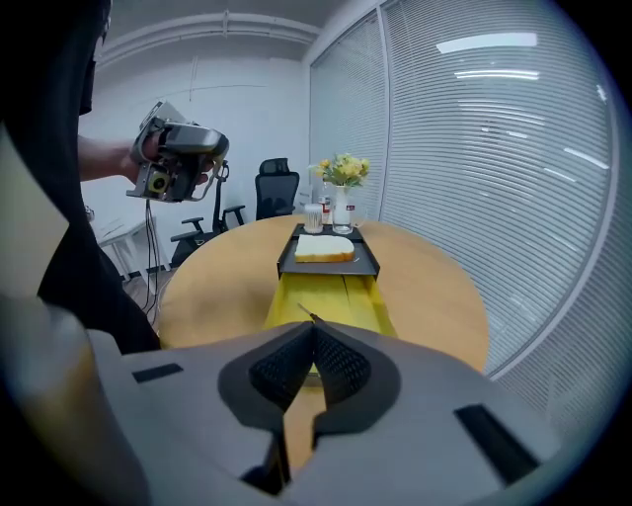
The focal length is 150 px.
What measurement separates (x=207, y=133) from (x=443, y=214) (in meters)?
0.856

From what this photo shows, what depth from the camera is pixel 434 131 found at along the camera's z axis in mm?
484

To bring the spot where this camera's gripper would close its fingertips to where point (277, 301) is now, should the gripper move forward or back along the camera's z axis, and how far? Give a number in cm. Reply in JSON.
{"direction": "forward", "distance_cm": 14.8}

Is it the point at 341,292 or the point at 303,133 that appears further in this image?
the point at 303,133

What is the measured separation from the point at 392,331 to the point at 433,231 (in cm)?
68.2

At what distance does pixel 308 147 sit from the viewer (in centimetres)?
160.9

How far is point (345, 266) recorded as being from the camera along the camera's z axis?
0.306 metres

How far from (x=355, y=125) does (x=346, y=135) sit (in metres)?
0.136

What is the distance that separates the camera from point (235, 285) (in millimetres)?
331

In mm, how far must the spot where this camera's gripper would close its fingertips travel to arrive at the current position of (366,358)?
56

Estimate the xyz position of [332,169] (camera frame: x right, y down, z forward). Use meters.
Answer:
(0.054, -0.286, 0.496)

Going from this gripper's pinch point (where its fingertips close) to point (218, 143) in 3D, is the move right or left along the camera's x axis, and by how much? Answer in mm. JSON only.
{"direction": "left", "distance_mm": 101}

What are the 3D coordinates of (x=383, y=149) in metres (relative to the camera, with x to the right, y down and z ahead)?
(0.414, -0.619, 0.779)

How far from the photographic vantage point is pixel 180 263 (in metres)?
1.020

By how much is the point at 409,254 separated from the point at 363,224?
13.29 inches

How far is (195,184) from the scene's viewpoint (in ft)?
0.533

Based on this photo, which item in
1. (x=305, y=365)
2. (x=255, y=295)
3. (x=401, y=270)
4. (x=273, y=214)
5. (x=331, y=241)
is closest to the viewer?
(x=305, y=365)

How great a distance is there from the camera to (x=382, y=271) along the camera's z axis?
40.1 centimetres

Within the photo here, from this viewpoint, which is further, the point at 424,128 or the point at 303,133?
the point at 303,133

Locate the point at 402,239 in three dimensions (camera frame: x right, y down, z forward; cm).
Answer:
(38.4, -4.1, 61.4)

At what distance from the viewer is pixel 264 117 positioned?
131.6 cm

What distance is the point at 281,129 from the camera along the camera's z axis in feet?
4.735

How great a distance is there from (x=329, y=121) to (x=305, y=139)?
507 mm

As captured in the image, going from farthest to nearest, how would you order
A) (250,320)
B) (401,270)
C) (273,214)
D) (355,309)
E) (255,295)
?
(273,214), (401,270), (255,295), (355,309), (250,320)

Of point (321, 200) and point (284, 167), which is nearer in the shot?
point (321, 200)

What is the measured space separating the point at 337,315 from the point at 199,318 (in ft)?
0.892

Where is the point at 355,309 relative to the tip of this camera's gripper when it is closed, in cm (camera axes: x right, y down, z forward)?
(8.3, 6.8, 16.9)
